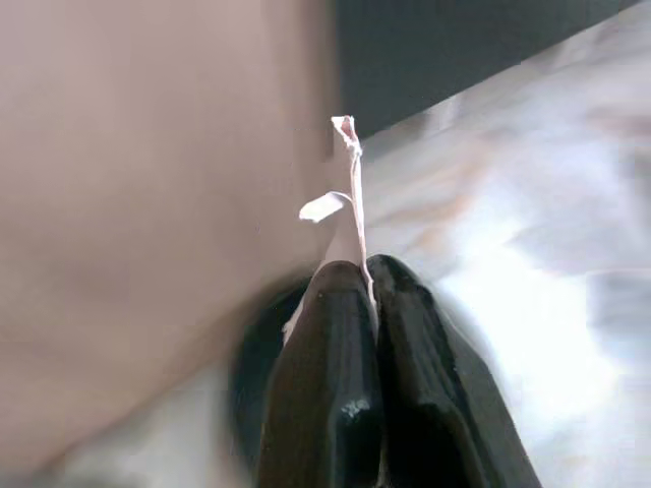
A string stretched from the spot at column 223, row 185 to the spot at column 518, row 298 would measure 63.9 cm.
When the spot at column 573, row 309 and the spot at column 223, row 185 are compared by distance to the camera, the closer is the spot at column 223, row 185.
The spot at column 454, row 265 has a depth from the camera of 79.9 cm.
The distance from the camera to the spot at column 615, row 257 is 81.5 cm.
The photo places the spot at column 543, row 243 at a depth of 82.4 cm.
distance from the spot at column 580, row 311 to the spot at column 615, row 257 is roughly 14.8 cm
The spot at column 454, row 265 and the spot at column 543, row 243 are 19.7 cm apart.
